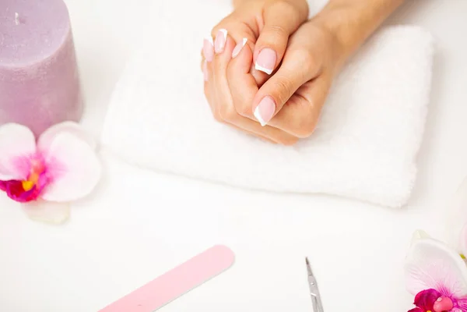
From the image, the width of the orchid petal @ <70, 169> is estimated at 0.04m.
